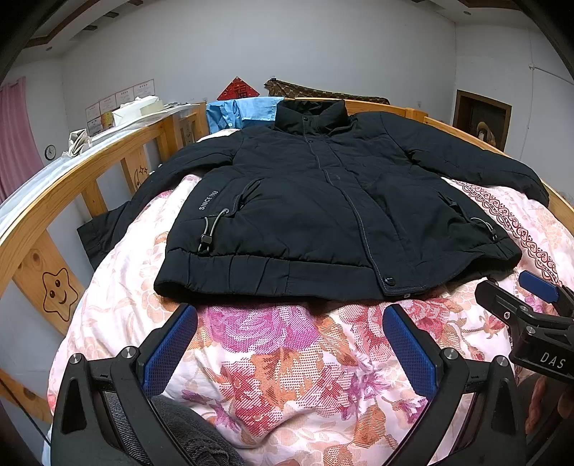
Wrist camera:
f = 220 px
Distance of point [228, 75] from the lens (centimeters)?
180.5 cm.

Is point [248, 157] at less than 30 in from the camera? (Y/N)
Y.

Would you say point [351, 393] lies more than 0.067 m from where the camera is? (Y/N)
Y.

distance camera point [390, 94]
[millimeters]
1992 mm.

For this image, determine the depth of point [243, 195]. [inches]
10.2 in.

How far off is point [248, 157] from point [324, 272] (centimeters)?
38.6 cm.

